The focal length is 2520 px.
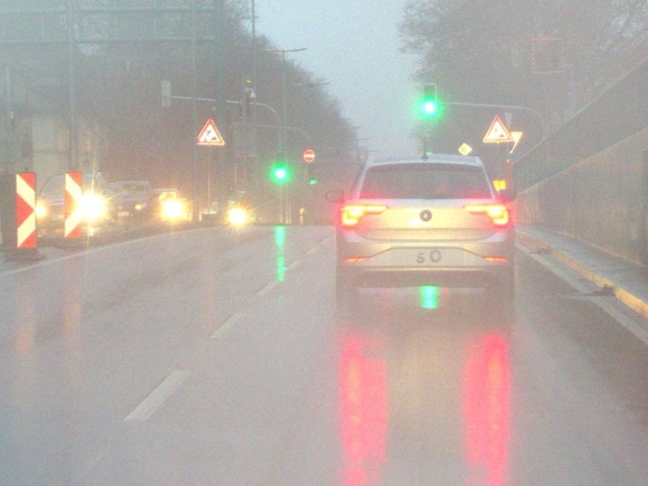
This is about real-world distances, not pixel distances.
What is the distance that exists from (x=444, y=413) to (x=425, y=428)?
0.22 meters

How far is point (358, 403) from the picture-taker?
895 inches

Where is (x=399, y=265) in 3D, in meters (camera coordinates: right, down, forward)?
(0.68, 0.20, 22.68)

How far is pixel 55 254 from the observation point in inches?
1359

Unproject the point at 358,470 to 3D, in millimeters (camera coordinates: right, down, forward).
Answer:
(315, 2030, 22785)

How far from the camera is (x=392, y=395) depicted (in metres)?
22.8

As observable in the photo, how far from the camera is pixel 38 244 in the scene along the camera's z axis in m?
34.4

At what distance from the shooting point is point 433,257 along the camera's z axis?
22694 millimetres

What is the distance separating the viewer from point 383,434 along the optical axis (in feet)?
74.6

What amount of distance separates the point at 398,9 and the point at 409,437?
50.6 meters

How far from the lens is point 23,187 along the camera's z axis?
113 ft

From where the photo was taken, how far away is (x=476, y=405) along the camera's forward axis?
22.8 meters

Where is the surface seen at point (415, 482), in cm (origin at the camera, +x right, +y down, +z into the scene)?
(82, 215, 2281)

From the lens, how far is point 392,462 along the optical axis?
2275 centimetres
